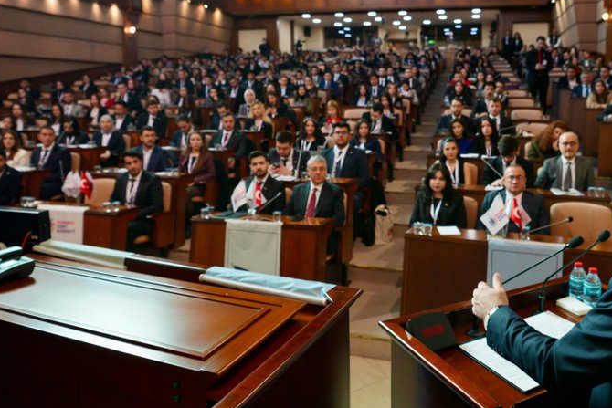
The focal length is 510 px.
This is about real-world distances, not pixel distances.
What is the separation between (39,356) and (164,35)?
17.9 metres

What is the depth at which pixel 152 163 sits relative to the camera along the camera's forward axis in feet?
19.4

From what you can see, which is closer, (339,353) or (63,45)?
(339,353)

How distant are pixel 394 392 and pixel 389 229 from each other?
9.49 ft

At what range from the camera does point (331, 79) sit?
12.0 metres

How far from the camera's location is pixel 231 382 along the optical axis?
1319mm

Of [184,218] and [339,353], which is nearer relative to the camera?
[339,353]

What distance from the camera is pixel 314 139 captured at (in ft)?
21.0

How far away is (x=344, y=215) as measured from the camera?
170 inches

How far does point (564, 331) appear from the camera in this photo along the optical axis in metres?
1.65

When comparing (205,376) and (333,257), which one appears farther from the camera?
(333,257)

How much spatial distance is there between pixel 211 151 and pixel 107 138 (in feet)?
6.56

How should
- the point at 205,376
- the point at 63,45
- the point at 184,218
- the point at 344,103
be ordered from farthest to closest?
the point at 63,45, the point at 344,103, the point at 184,218, the point at 205,376

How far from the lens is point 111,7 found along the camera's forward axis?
1597 cm

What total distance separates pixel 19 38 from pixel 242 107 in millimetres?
6997

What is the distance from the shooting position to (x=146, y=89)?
1267 centimetres

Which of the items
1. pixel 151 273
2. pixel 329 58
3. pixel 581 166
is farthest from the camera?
pixel 329 58

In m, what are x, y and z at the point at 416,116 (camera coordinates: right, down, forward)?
(2.20, -1.74, 9.84)

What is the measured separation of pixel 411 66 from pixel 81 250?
40.6ft

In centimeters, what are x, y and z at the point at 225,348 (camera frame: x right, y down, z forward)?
(-20, 36, 140)

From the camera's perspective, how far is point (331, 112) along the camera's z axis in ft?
25.4

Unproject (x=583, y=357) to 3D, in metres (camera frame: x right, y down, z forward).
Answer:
(0.55, 0.30, 0.98)

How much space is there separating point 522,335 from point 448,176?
2.80 metres
